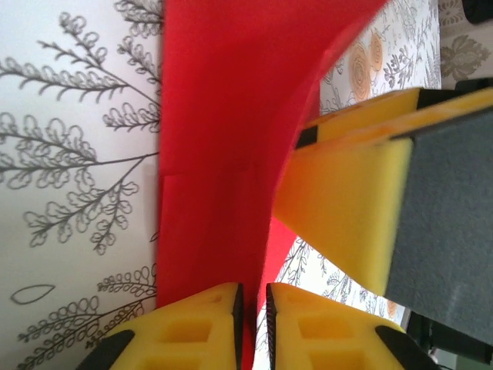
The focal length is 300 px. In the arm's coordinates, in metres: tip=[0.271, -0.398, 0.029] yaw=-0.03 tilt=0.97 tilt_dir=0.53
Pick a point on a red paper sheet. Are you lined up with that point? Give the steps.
Red paper sheet: at (247, 62)
Spot straight below the gripper: (254, 295)
Offset right in the picture ≈ -0.001 m
Offset up in the picture ≈ 0.073 m
Picture right, in the arm's axes = (cos(yaw), sin(yaw)) = (cos(-0.03), sin(-0.03)) = (1.000, -0.030)
Picture up, in the arm's axes = (-sin(yaw), cos(yaw)) = (0.030, 1.000)
Move = offset right * picture right + offset up * picture up = -0.001 * (1.000, -0.030) + 0.073 * (0.030, 1.000) = (0.001, 0.073) m
Goal = tip + move = (0.271, -0.398) + (0.001, 0.073) = (0.272, -0.325) m
Distance to move = sqrt(0.001^2 + 0.073^2) = 0.073 m
Lined up (within 0.02 m)? 0.073 >= 0.02, so no
